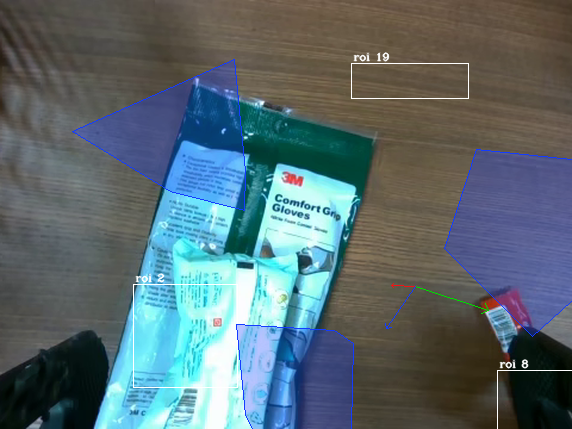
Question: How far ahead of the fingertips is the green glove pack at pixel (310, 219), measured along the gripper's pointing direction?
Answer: 6.7 in

